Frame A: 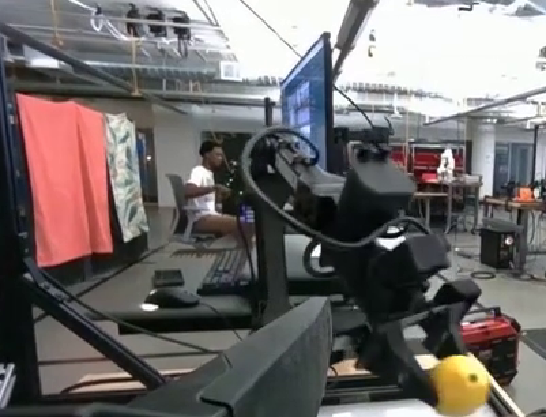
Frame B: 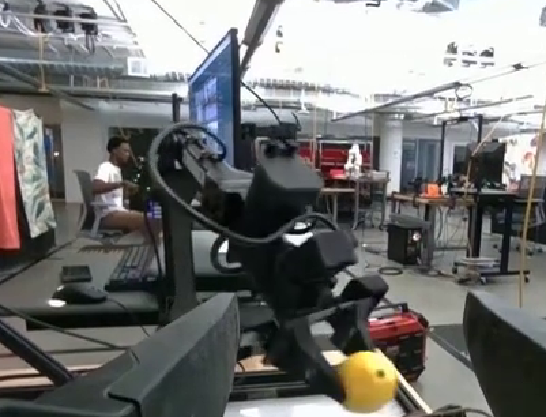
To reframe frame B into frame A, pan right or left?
left

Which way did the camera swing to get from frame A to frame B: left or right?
right

